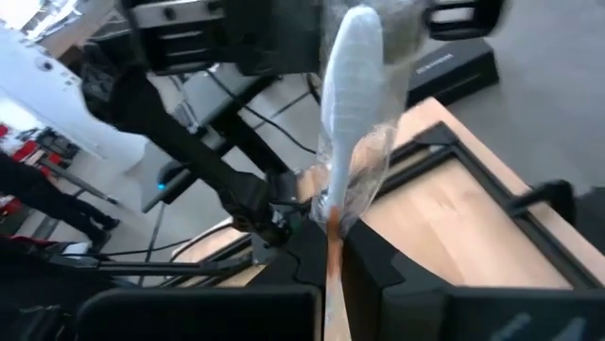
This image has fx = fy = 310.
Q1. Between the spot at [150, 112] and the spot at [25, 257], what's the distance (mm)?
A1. About 367 millimeters apart.

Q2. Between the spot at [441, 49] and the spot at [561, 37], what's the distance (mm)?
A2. About 611 millimeters apart.

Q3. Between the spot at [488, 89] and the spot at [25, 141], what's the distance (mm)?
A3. About 5431 millimeters apart.

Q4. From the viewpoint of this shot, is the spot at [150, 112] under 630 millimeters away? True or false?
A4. True

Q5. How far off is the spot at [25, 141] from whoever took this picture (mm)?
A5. I'd say 4144 millimeters.

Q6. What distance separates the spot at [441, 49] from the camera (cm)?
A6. 182 centimeters.

